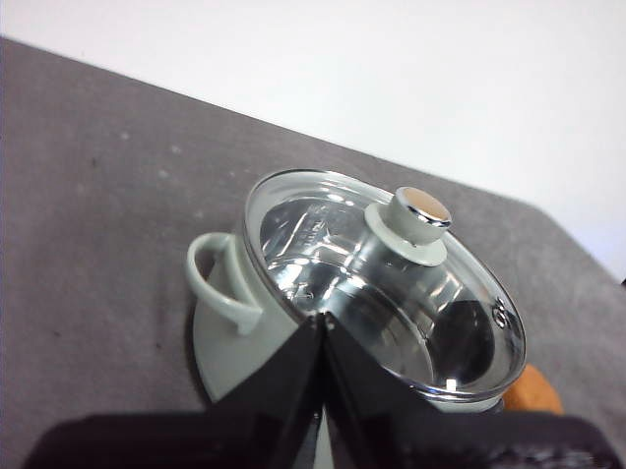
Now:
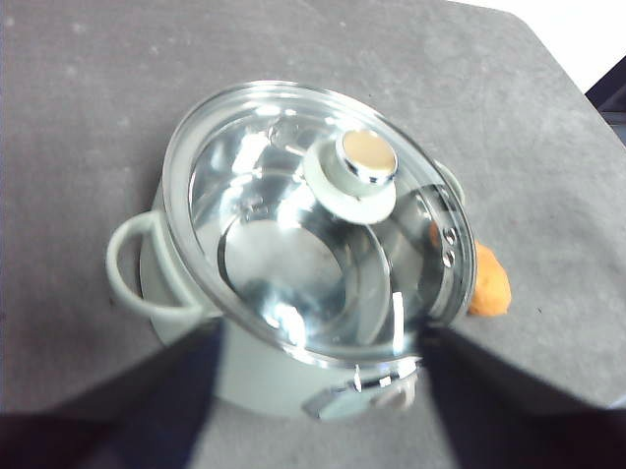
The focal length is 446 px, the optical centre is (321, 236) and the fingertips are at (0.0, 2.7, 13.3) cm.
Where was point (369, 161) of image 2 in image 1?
[427, 210]
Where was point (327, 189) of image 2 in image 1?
[387, 233]
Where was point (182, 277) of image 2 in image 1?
[249, 282]
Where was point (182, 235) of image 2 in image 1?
[254, 247]
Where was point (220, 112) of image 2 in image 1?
[296, 186]
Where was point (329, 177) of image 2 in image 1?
[390, 226]
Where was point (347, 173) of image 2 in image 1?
[408, 213]
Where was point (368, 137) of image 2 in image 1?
[425, 197]
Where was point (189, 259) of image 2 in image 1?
[259, 262]
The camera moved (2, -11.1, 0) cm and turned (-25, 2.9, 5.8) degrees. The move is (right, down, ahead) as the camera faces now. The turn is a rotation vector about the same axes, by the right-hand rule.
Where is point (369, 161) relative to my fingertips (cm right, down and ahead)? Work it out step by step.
In image 1: (427, 210)
Lens distortion: small
With the camera's turn undone = (427, 210) rotated by (25, -2.9, -5.8) degrees = (402, -14)
Disparity in y = -14 - 161 = -175 px
Pixels from centre = -14 - 236 = -250 px
Depth = (focal length * move down - pixels from centre * move ahead) / disparity = (446 * (-11.1) - (-250) * 0) / (-175) = (-4950.6 - 0) / (-175) = -4950.6 / (-175) = 28.3 cm
Right of the camera = (x - centre x) * depth / focal length = (369 - 321) * 28.3 / 446 = 3.0 cm
Down from the camera = (y - centre y) * depth / focal length = (161 - 236) * 28.3 / 446 = -4.8 cm
From the fingertips = (right, down, depth) - fingertips = (3.0, -4.8, 28.3) - (0.0, 2.7, 13.3) = (3.0, -7.5, 15.0) cm
Between the fingers? no
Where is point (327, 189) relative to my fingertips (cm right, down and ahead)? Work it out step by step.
In image 1: (387, 233)
Lens distortion: small
With the camera's turn undone = (387, 233) rotated by (25, -2.9, -5.8) degrees = (358, 19)
Disparity in y = 19 - 189 = -170 px
Pixels from centre = 19 - 236 = -217 px
Depth = (focal length * move down - pixels from centre * move ahead) / disparity = (446 * (-11.1) - (-217) * 0) / (-170) = (-4950.6 - 0) / (-170) = -4950.6 / (-170) = 29.1 cm
Right of the camera = (x - centre x) * depth / focal length = (327 - 321) * 29.1 / 446 = 0.4 cm
Down from the camera = (y - centre y) * depth / focal length = (189 - 236) * 29.1 / 446 = -3.1 cm
From the fingertips = (right, down, depth) - fingertips = (0.4, -3.1, 29.1) - (0.0, 2.7, 13.3) = (0.4, -5.8, 15.8) cm
Between the fingers? no
